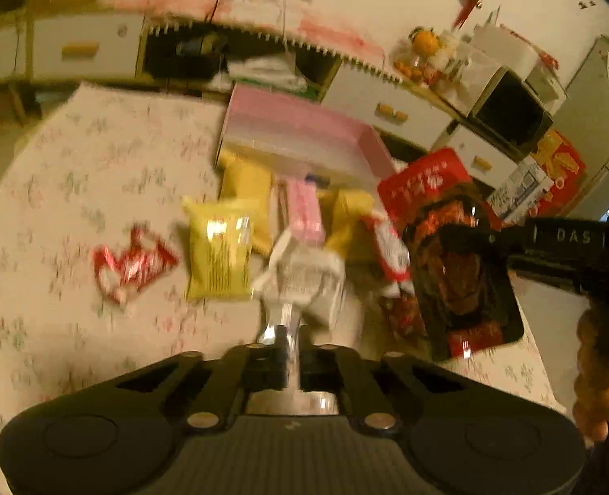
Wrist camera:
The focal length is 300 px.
**Depth reading at the silvery white snack packet @ (305, 278)?**
253 mm

**In terms of distance to the camera, which is greater: the floral desk @ (79, 157) or point (480, 472)?**
the floral desk @ (79, 157)

**Now find how far the silvery white snack packet @ (305, 278) is from the floral desk @ (79, 157).**
292 mm

**Need depth of point (192, 224) from the camera.**
224 mm

**How far does point (220, 345) lie from the point of view of this shot?**
220 mm

**Calculate the distance from point (192, 224) to point (223, 82).**
696 mm

**How far does point (441, 175) sit from point (107, 320)?**
275 mm

**Camera distance of point (122, 103)?**
361 mm

